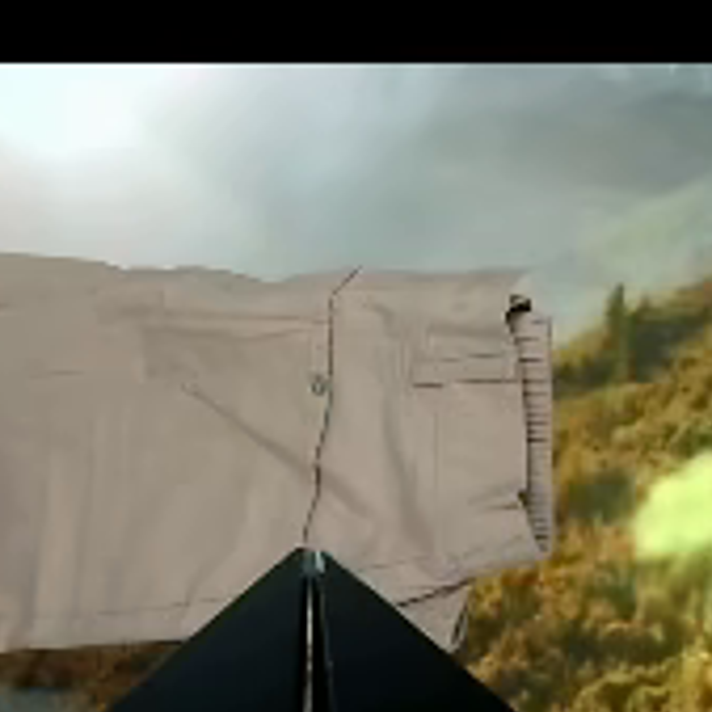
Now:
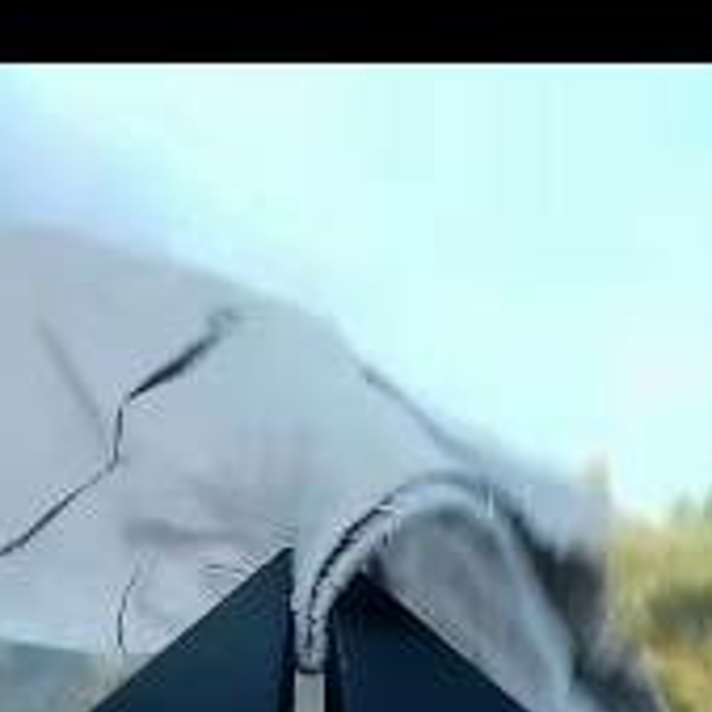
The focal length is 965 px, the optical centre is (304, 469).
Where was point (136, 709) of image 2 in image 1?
on the gripper
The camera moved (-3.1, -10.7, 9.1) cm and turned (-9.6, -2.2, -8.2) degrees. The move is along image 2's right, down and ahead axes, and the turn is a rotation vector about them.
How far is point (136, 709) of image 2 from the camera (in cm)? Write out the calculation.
Same point in image 1: it moves with the camera, so can't triangulate
Depth ≈ 11.4 cm
